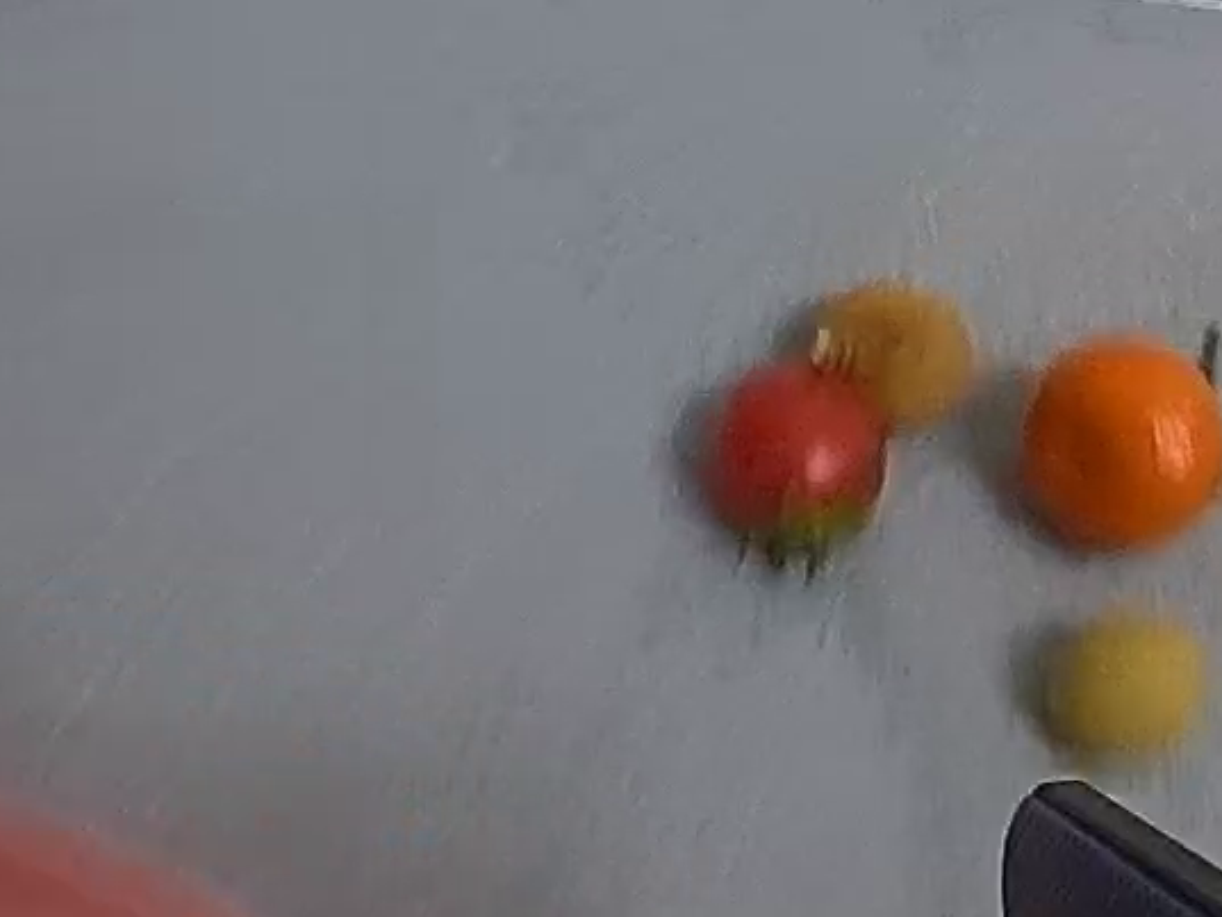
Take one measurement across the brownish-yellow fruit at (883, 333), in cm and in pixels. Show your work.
Actual size: about 3.1 cm
Opposite edges: (835, 292), (960, 399)
Apparent size = sqrt((960 - 835)^2 + (399 - 292)^2) = 165 px
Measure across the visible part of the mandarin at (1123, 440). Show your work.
Actual size: about 4.0 cm
Opposite edges: (1123, 333), (1123, 554)
Apparent size = 554 - 333 = 221 px
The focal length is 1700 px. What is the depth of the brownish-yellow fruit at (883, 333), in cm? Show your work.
Depth = focal length * actual size / apparent size = 1700 * 3.1 / 165 = 31.9 cm
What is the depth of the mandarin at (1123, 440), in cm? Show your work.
Depth = focal length * actual size / apparent size = 1700 * 4.0 / 221 = 30.8 cm
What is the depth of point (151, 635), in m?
0.288
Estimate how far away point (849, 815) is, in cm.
27.4
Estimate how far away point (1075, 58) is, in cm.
36.8
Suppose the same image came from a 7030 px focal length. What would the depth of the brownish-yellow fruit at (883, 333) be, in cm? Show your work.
Depth = focal length * actual size / apparent size = 7030 * 3.1 / 165 = 132.1 cm
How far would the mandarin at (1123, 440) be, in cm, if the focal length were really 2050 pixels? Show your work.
Depth = focal length * actual size / apparent size = 2050 * 4.0 / 221 = 37.1 cm
